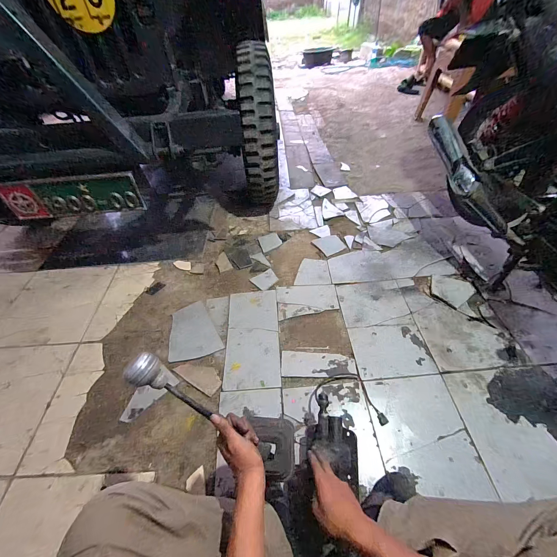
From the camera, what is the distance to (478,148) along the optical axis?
0.88 metres

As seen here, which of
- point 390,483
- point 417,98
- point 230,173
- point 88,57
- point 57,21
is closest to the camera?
point 390,483

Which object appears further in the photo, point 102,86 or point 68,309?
point 68,309

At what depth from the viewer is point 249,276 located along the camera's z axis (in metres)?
1.15

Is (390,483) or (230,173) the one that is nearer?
(390,483)

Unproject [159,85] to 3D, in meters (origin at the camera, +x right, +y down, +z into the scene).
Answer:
(-0.425, -0.687, 0.941)

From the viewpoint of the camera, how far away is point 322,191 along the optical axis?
1526 millimetres

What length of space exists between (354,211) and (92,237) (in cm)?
136.5

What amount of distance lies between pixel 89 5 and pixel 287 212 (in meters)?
0.98

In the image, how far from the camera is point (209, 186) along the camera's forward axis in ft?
4.80

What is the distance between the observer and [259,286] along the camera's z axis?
110.3cm

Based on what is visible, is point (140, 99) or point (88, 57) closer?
point (88, 57)

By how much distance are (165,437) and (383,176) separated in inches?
64.52

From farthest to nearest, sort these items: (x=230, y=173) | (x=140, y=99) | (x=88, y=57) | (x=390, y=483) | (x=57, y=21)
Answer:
1. (x=230, y=173)
2. (x=140, y=99)
3. (x=88, y=57)
4. (x=57, y=21)
5. (x=390, y=483)

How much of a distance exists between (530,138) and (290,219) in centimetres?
91.5

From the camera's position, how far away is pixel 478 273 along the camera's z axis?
104.5cm

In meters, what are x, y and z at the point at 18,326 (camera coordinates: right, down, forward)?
(-0.987, 0.184, 1.002)

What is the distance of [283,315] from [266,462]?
570mm

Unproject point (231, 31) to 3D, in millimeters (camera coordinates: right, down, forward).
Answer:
(-184, -977, 1043)

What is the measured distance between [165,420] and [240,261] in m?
0.68

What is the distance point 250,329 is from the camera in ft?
3.21

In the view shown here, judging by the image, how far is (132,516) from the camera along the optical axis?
1.103 ft

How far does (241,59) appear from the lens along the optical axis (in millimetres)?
951
